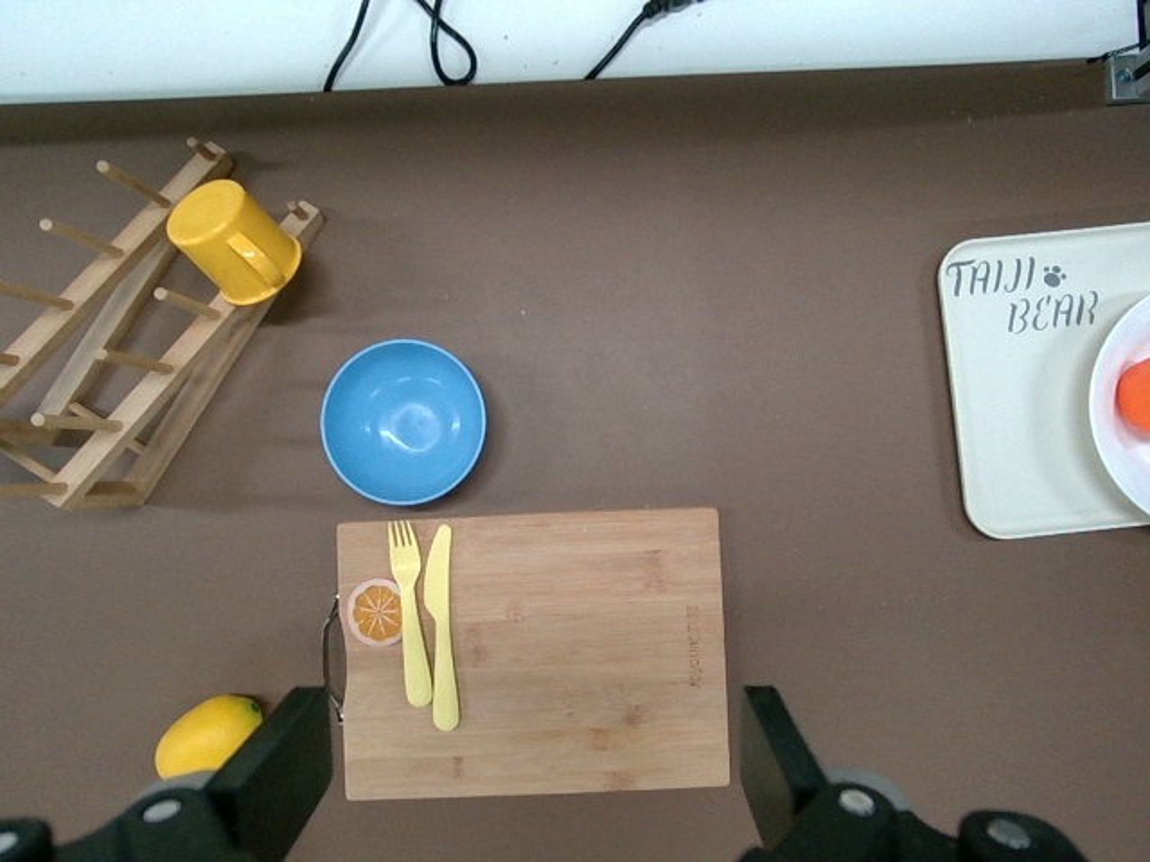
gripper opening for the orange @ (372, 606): 45 mm
